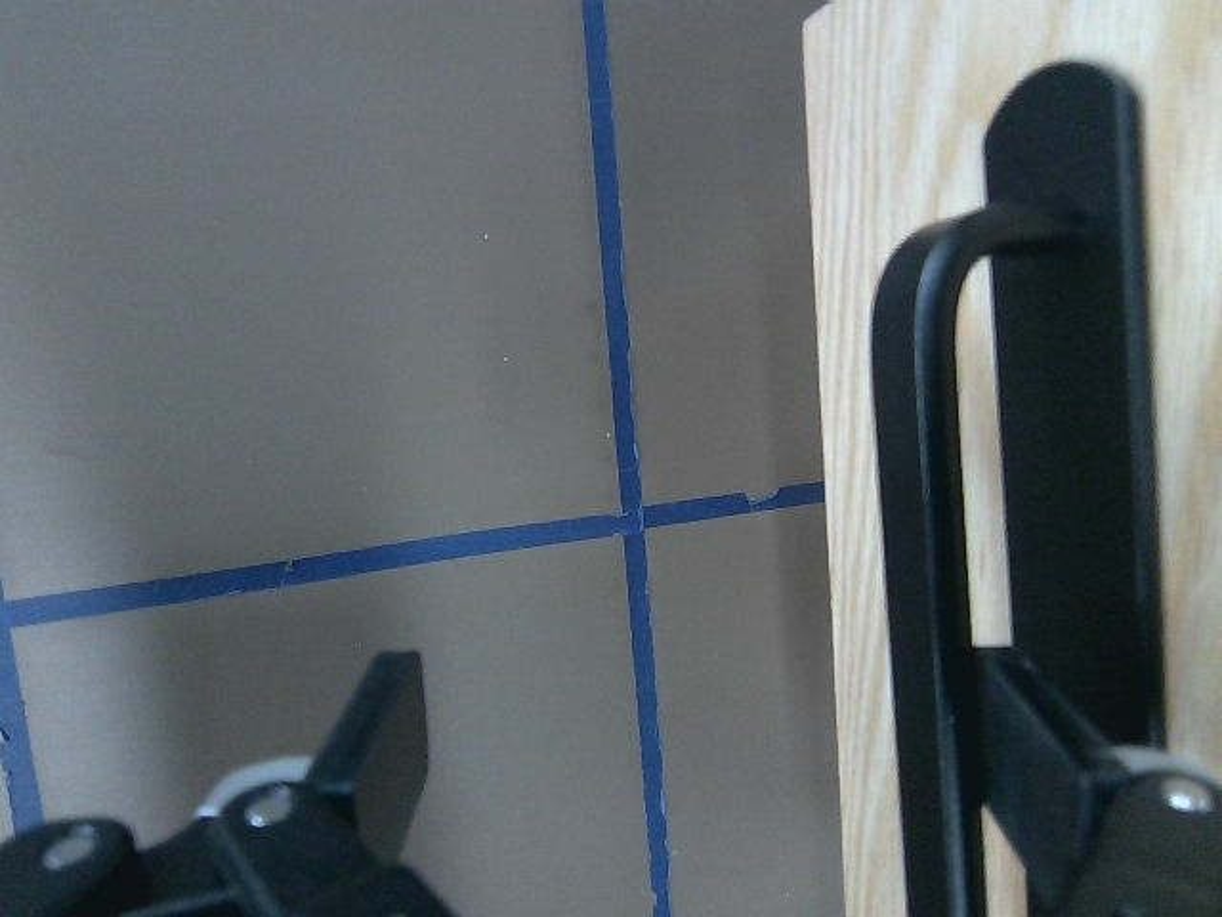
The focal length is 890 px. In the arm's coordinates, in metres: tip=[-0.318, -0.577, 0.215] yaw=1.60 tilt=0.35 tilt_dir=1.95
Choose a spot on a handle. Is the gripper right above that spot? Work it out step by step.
Handle: at (917, 537)
Spot straight below the gripper: (493, 507)
Gap right in the image ≈ 0.027 m
Gap up in the image ≈ 0.027 m (measured parallel to the ground, though from here the point appears below the landing spot)
Image right, in the arm's axes = (cos(yaw), sin(yaw)) = (cos(1.60), sin(1.60)) = (-0.029, 1.000)
Image up, in the arm's axes = (-sin(yaw), cos(yaw)) = (-1.000, -0.029)
Move = gap right × image right + gap up × image up = 0.027 × (-0.029, 1.000) + 0.027 × (-1.000, -0.029) = (-0.028, 0.026) m
Target = tip + move = (-0.318, -0.577) + (-0.028, 0.026) = (-0.346, -0.551) m
Distance to move = √((-0.028)² + 0.026²) = 0.038 m
Lined up (within 0.02 m)? 0.038 ≥ 0.02, so no
